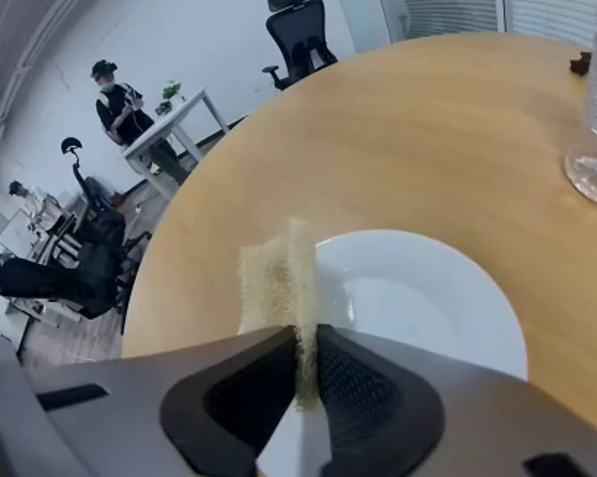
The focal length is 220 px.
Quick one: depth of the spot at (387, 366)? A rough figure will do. 7 cm
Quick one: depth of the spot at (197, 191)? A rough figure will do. 33 cm
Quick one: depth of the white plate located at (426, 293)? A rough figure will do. 11 cm
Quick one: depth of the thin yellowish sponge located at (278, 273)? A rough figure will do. 13 cm
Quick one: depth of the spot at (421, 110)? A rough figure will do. 21 cm
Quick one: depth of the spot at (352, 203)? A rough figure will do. 18 cm
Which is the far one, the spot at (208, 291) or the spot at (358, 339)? the spot at (208, 291)
